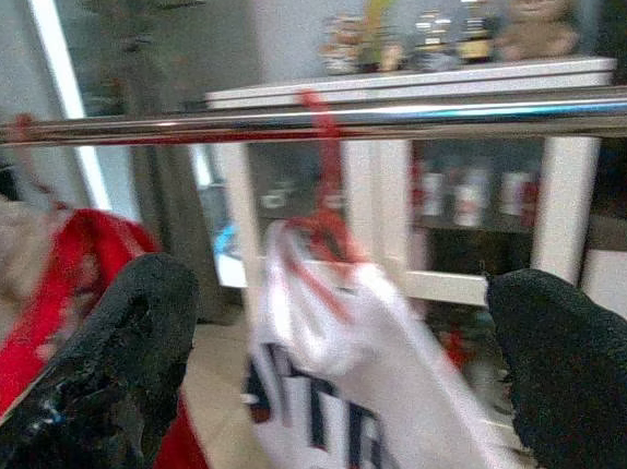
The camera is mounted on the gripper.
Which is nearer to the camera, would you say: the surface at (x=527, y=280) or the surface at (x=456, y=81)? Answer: the surface at (x=527, y=280)
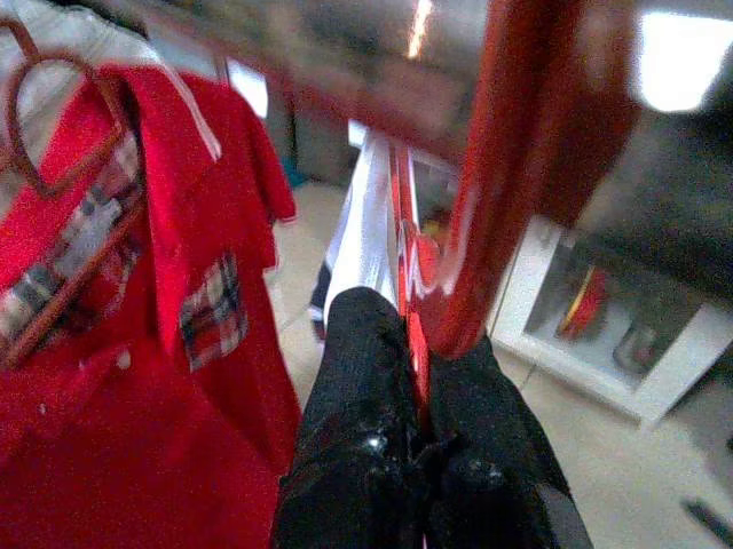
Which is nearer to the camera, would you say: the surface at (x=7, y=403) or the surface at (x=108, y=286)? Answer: the surface at (x=7, y=403)
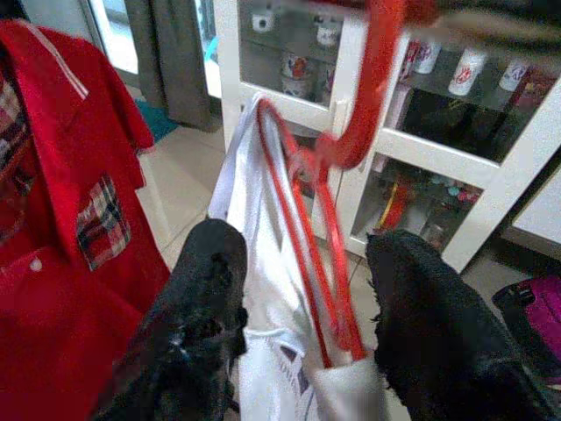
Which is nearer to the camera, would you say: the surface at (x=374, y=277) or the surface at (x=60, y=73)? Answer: the surface at (x=374, y=277)
